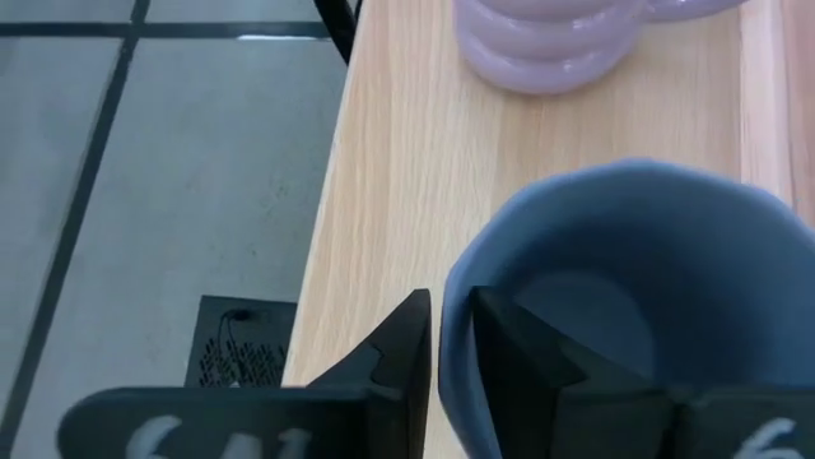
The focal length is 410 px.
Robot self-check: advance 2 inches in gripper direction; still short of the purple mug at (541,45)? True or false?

True.

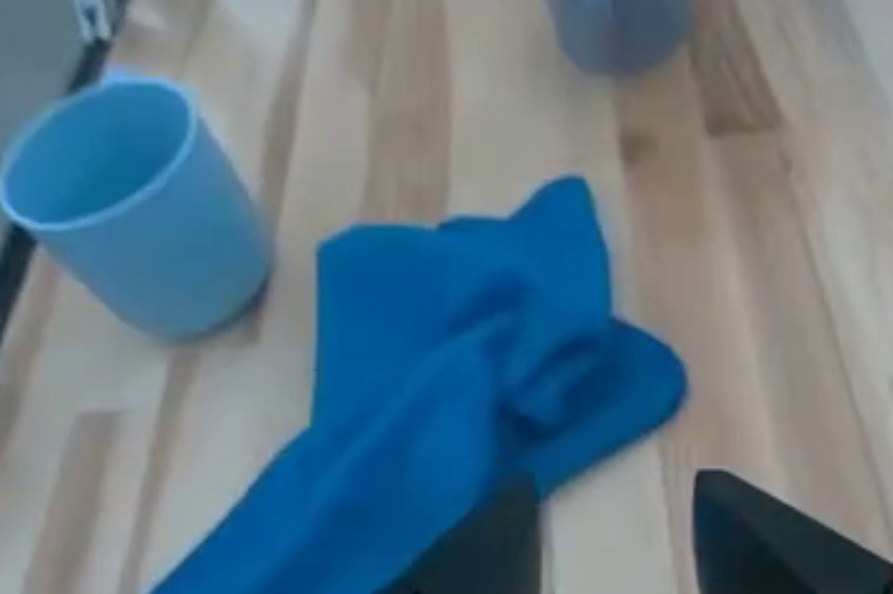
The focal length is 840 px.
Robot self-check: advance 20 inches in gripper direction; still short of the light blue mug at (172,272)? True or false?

False.

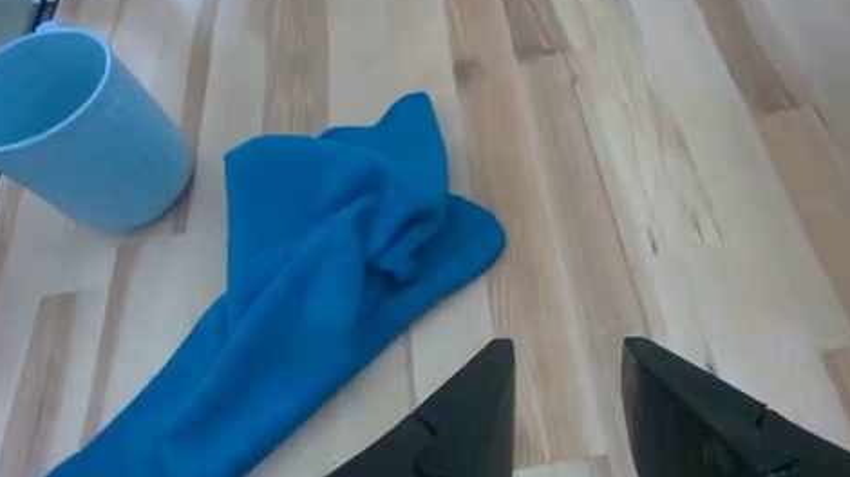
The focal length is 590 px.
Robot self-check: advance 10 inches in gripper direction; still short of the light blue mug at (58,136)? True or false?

False.

